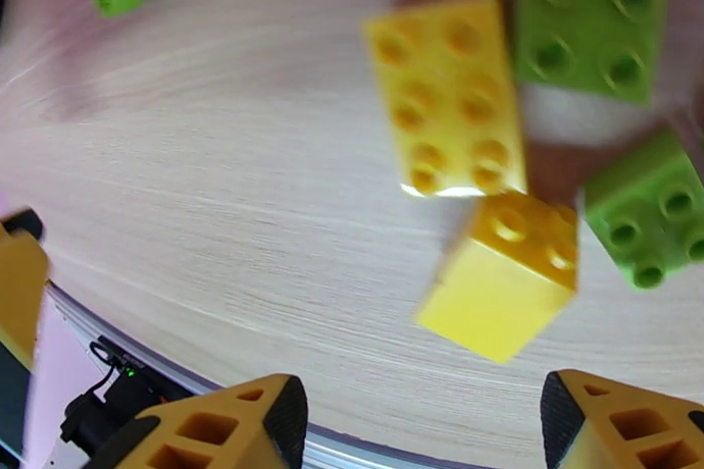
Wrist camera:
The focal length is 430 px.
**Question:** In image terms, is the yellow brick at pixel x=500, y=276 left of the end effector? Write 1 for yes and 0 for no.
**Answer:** 0

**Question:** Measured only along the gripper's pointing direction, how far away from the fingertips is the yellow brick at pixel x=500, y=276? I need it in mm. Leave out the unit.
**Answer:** 23

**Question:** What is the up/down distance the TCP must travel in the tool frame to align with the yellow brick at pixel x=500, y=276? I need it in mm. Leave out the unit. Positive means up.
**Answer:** +17

